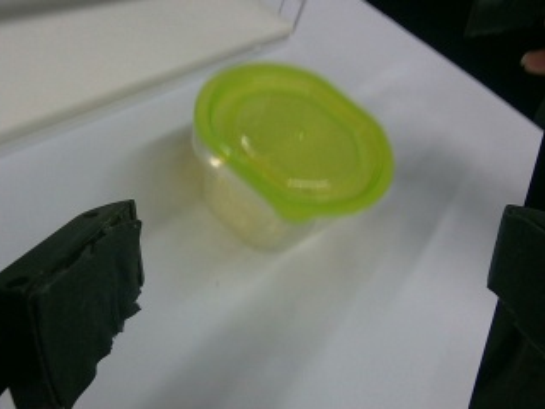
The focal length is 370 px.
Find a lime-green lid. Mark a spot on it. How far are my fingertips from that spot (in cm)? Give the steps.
Where the fingertips would meet: at (312, 229), depth ≈ 11.4 cm
Lime-green lid: at (300, 142), depth ≈ 19.3 cm
Ahead = object depth - fingertip depth = 19.3 - 11.4 = 7.9 cm
Right of the fingertips ≈ 0.0 cm
Down from the fingertips ≈ -4.0 cm
Distance = sqrt(ahead^2 + right^2 + down^2) = sqrt(7.9^2 + 0.0^2 + (-4.0)^2) = 8.9 cm
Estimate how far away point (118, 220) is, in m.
0.080
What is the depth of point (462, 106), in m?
0.414
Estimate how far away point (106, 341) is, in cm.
7.5
